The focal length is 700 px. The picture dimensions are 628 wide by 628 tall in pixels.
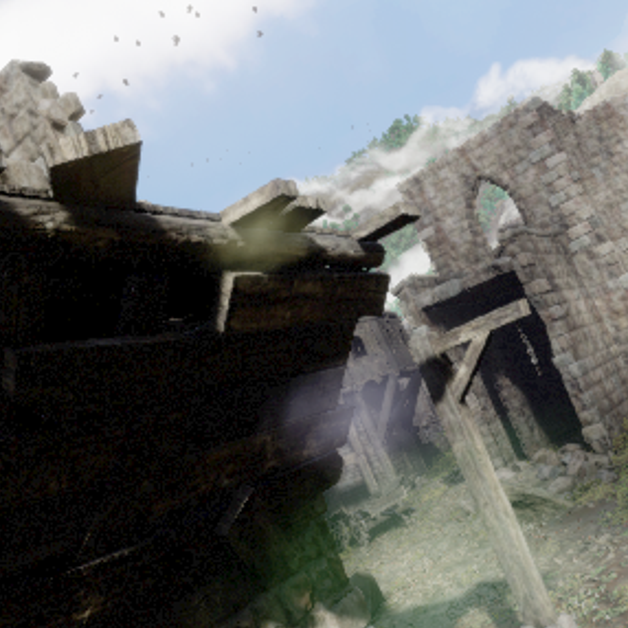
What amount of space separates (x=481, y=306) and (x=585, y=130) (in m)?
6.78

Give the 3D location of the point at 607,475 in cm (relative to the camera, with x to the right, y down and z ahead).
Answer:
(689, 382, 1673)

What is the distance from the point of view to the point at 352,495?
103ft

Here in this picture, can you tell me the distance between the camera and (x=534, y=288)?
19.6 m

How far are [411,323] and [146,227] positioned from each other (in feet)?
56.2

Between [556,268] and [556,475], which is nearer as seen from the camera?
[556,475]

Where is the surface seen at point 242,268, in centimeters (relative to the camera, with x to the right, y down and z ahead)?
(-56, -35, 546)

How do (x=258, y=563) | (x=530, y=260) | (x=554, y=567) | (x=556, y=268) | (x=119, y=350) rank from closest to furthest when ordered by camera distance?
1. (x=119, y=350)
2. (x=258, y=563)
3. (x=554, y=567)
4. (x=530, y=260)
5. (x=556, y=268)

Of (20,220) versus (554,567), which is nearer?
(20,220)

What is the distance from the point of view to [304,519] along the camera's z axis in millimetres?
7543

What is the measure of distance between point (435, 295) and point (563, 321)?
11.8ft

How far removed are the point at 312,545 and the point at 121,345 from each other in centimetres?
413

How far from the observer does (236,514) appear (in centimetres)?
584

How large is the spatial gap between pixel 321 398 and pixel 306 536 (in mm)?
1639

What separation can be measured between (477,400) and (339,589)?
46.9ft

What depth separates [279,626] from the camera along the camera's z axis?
6.71m

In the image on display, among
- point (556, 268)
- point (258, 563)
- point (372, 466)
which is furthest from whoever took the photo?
point (372, 466)

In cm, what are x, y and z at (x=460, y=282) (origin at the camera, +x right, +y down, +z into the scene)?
(424, -91, 2062)

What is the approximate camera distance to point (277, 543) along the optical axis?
6.79 meters

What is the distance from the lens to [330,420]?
738 cm

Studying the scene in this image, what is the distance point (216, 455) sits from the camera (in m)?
5.73

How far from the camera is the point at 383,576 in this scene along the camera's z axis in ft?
59.1
